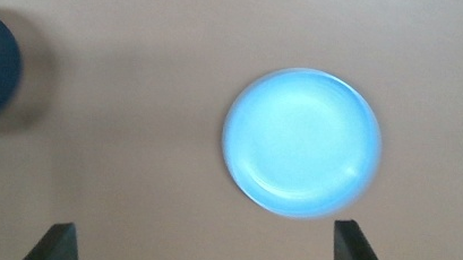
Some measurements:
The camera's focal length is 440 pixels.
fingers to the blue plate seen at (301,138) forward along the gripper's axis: 16 inches
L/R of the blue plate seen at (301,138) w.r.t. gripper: Right
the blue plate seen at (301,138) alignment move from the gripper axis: Right by 4 inches and down by 3 inches
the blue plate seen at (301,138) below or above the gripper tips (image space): Above
